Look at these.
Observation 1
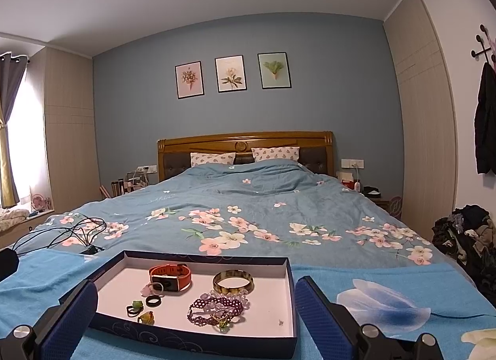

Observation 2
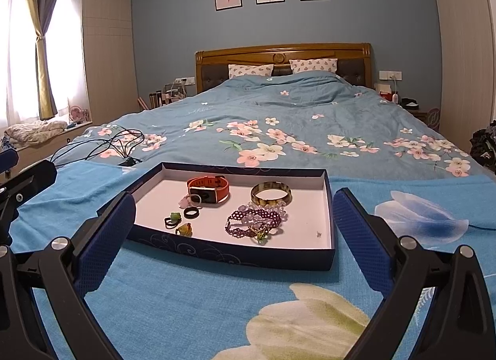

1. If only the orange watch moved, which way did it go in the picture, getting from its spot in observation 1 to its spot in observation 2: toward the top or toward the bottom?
Toward the top.
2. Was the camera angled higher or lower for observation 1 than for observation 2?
Higher.
